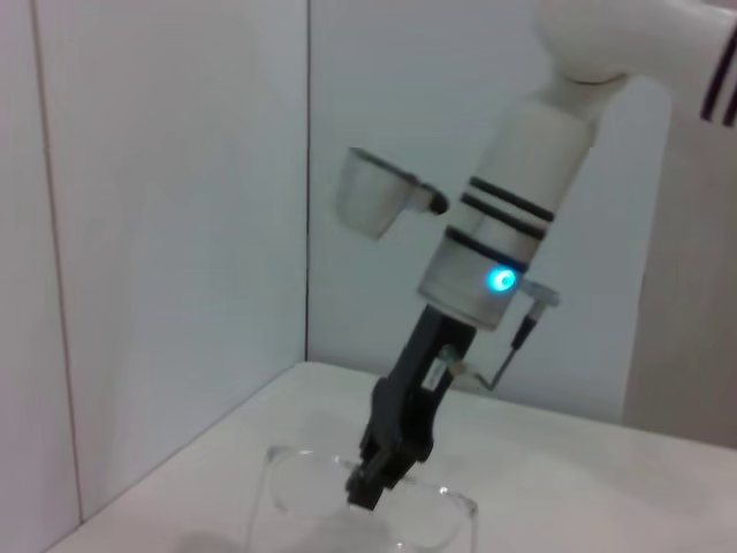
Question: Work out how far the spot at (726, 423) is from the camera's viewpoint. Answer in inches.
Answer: Around 62.5 in.

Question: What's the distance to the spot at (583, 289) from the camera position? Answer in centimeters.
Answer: Somewhere near 78.8 cm.

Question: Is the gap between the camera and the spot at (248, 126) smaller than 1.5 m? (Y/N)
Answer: Y

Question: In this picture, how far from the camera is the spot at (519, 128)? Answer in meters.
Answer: Around 0.415 m.

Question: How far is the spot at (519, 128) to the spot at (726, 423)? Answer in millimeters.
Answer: Somewhere around 1440 mm.

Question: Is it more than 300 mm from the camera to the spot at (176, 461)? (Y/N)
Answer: Y

